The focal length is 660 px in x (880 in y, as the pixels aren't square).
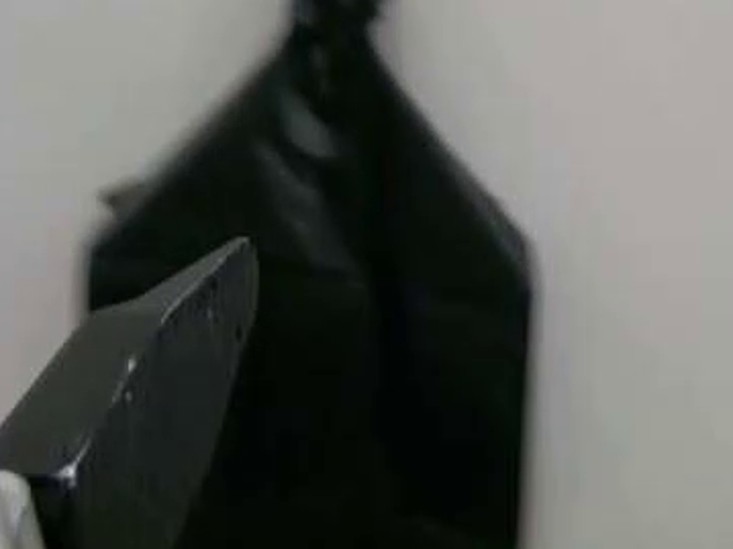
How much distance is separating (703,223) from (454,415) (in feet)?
0.655

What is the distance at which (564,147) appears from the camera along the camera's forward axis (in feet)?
1.465

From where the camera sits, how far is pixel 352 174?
1.462 feet

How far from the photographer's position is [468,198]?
42.3 cm

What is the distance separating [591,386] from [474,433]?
0.094 m

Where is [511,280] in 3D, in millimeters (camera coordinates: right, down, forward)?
(92, 3, 416)

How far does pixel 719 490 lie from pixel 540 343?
0.500 ft

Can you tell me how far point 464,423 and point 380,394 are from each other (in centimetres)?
5.8

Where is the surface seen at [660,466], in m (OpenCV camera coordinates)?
(0.210, 0.104, 0.454)

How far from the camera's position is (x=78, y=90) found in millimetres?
509

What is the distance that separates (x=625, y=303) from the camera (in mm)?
448

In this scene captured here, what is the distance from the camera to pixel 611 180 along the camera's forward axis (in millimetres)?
442

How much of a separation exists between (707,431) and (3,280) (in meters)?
0.522

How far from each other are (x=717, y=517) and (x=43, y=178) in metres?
0.524

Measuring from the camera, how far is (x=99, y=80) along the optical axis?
1.658 ft

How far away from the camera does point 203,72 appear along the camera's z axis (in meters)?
0.491

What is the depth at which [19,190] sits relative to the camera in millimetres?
525

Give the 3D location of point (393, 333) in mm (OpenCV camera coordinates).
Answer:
(18, 29, 445)
